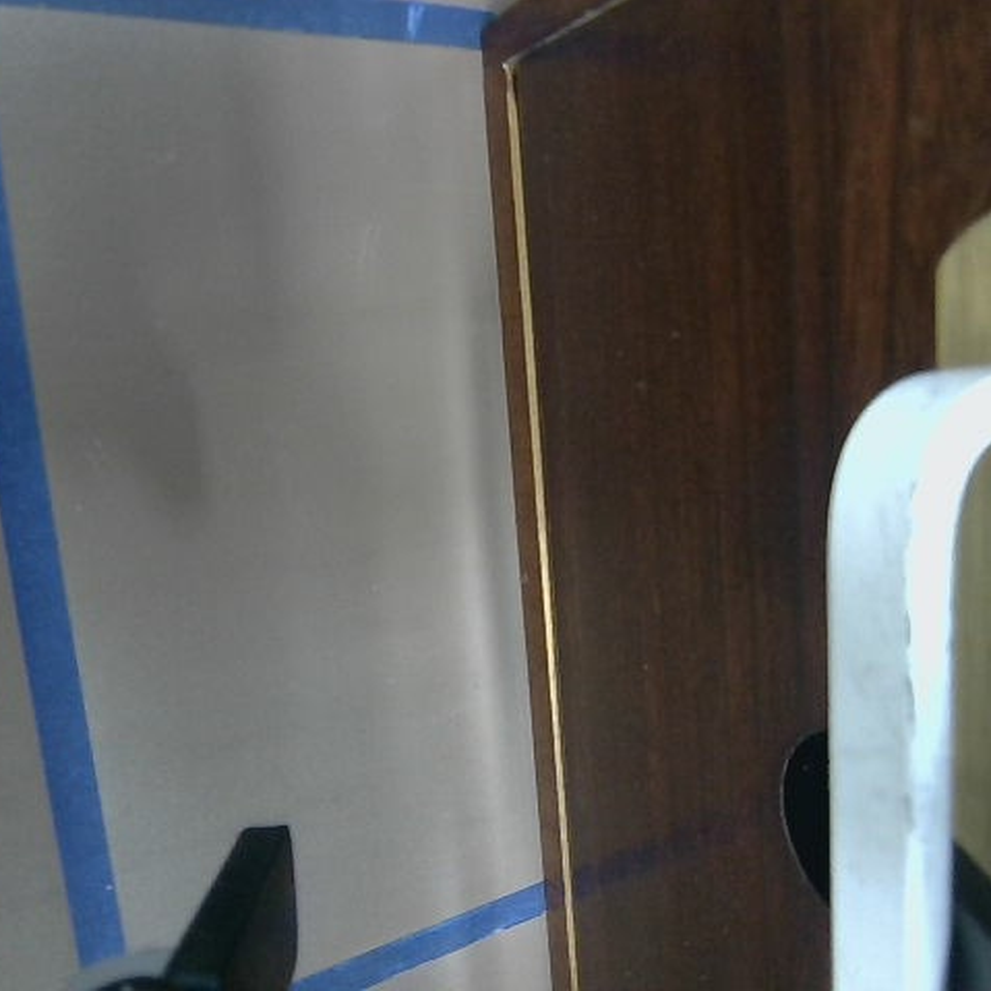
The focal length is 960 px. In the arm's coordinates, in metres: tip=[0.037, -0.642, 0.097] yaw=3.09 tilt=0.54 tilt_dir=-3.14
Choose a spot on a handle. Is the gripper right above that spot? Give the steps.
Handle: pixel (903, 683)
Spot straight below the gripper: (355, 697)
Gap right in the image: about 0.012 m
Gap up in the image: about 0.037 m
Image right, in the arm's axes = (cos(yaw), sin(yaw)) = (cos(3.09), sin(3.09)) = (-0.999, 0.052)
Image up, in the arm's axes = (-sin(yaw), cos(yaw)) = (-0.052, -0.999)
Move = gap right * image right + gap up * image up = 0.012 * (-0.999, 0.052) + 0.037 * (-0.052, -0.999) = (-0.014, -0.036) m
Goal = tip + move = (0.037, -0.642) + (-0.014, -0.036) = (0.023, -0.678) m
Length of the move = sqrt((-0.014)^2 + (-0.036)^2) = 0.039 m
Lined up (within 0.02 m)? 0.039 >= 0.02, so no
